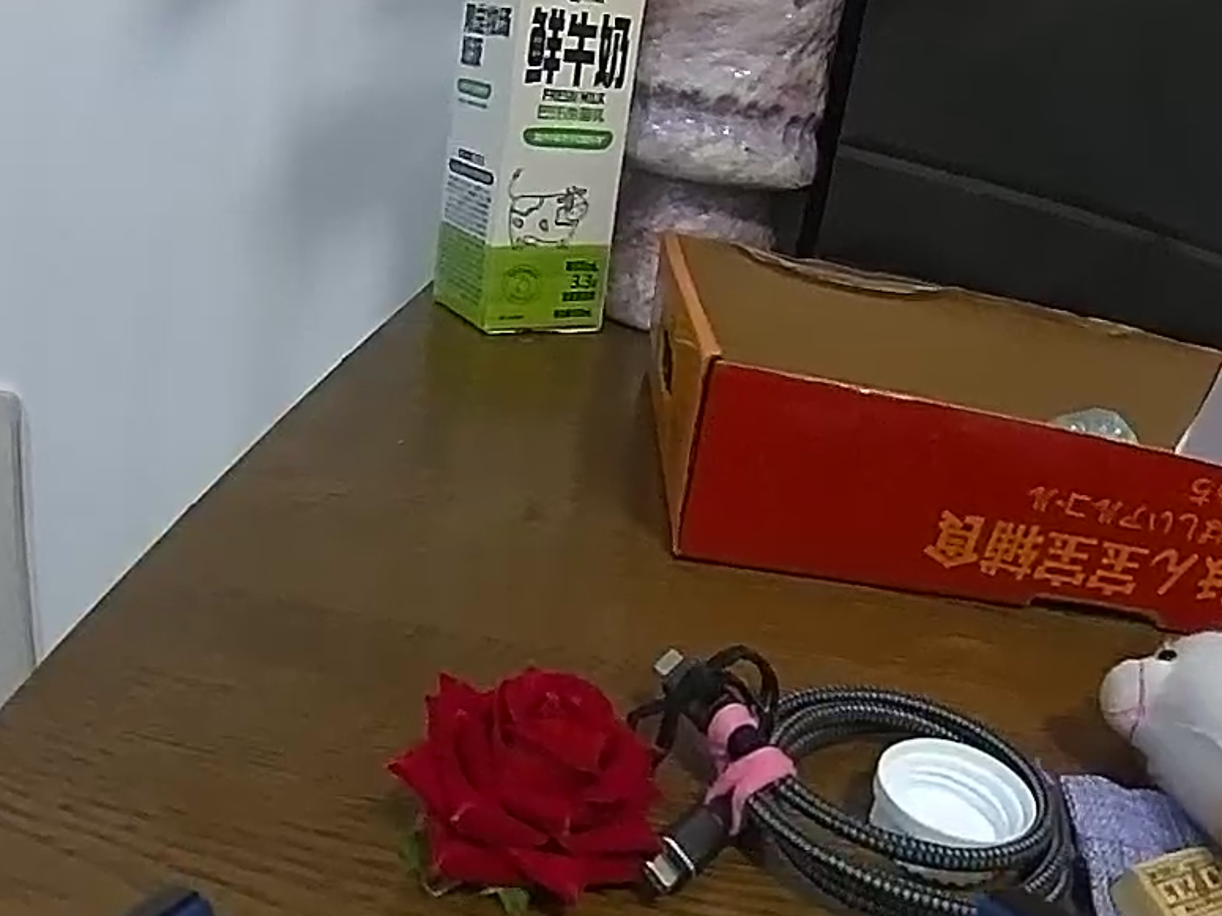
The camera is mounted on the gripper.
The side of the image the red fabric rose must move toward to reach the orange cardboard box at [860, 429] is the right.
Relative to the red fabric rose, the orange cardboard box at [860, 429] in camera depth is farther.
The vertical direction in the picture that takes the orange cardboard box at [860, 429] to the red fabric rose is down.
